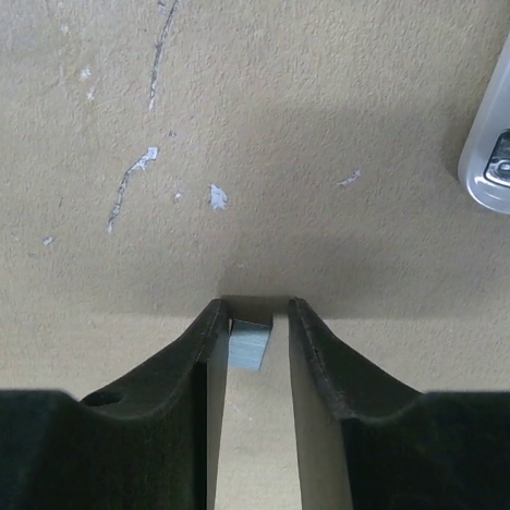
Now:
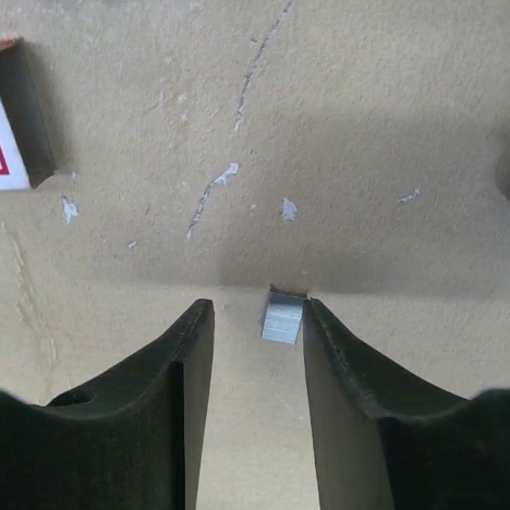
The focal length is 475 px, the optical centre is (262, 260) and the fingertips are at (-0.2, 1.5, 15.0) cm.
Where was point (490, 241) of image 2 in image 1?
[440, 226]
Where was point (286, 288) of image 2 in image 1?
[222, 284]
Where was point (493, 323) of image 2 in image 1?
[446, 312]
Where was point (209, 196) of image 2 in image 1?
[128, 185]
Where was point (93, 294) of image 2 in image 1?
[10, 297]
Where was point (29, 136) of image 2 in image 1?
out of view
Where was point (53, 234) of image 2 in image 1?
out of view
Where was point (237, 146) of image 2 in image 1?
[153, 128]
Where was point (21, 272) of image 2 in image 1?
out of view
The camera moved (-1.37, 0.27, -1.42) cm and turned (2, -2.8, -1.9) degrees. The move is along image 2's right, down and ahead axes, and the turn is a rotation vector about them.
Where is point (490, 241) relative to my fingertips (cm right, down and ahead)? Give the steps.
Match in image 1: (440, 226)
Lens distortion: small
With the camera's turn undone = (440, 226) rotated by (-2, 2.8, 1.9) degrees = (467, 249)
Shift in x = 467 − 490 = -23 px
Pixels from centre = 467 − 262 = 205 px
Depth = (focal length × move right − pixels from centre × move ahead) ÷ shift = (475 × (-1.37) − 205 × (-1.42)) ÷ (-23) = (-650.75 − (-291.1)) ÷ (-23) = -359.65 ÷ (-23) = 15.6 cm
Right of the camera = (x − centre x) × depth ÷ focal length = (490 − 262) × 15.6 ÷ 475 = 7.5 cm
Down from the camera = (y − centre y) × depth ÷ focal length = (241 − 260) × 15.6 ÷ 475 = -0.6 cm
Offset = (right, down, depth) − fingertips = (7.5, -0.6, 15.6) − (-0.2, 1.5, 15.0) = (7.7, -2.1, 0.6) cm
Would closing now pinch that exact spot? no
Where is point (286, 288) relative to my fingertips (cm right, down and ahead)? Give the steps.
Match in image 1: (222, 284)
Lens distortion: small
With the camera's turn undone = (222, 284) rotated by (-2, 2.8, 1.9) degrees = (244, 300)
Shift in x = 244 − 286 = -42 px
Pixels from centre = 244 − 262 = -18 px
Depth = (focal length × move right − pixels from centre × move ahead) ÷ shift = (475 × (-1.37) − (-18) × (-1.42)) ÷ (-42) = (-650.75 − 25.56) ÷ (-42) = -676.31 ÷ (-42) = 16.1 cm
Right of the camera = (x − centre x) × depth ÷ focal length = (286 − 262) × 16.1 ÷ 475 = 0.8 cm
Down from the camera = (y − centre y) × depth ÷ focal length = (288 − 260) × 16.1 ÷ 475 = 0.9 cm
Offset = (right, down, depth) − fingertips = (0.8, 0.9, 16.1) − (-0.2, 1.5, 15.0) = (1.0, -0.6, 1.1) cm
Would closing now pinch that exact spot? maybe
